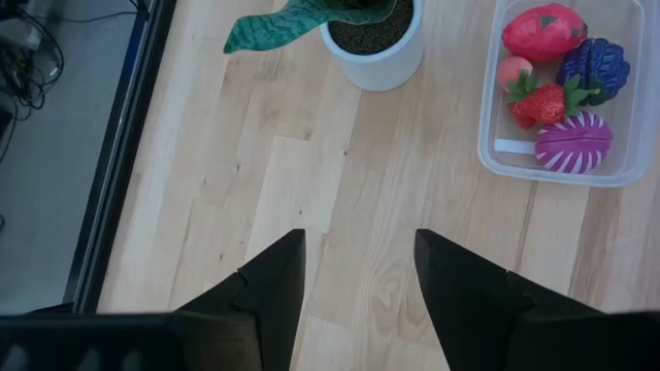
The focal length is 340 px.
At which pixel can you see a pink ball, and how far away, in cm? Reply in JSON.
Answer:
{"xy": [509, 71], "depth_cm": 30.6}

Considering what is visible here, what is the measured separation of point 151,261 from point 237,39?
0.368 metres

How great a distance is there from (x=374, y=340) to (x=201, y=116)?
0.347 metres

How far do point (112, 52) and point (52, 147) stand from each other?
0.613 meters

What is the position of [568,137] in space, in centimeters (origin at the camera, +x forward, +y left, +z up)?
(27.7, -19.7, 4.3)

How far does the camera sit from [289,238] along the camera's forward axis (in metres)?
0.098

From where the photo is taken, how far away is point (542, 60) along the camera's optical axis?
301 mm

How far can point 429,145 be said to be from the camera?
0.352 metres

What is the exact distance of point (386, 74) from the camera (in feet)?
1.101

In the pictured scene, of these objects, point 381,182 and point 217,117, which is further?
point 217,117

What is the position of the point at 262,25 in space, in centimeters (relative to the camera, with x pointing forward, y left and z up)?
(19.5, 4.1, 9.6)

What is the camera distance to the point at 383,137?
367mm

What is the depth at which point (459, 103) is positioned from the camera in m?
0.347

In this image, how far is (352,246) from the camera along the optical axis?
36.5 centimetres

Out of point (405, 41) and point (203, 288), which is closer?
point (405, 41)

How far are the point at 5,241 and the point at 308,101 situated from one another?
7.447 feet

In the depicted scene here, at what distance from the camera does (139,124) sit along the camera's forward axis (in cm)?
46.2

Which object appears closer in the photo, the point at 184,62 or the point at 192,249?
the point at 192,249
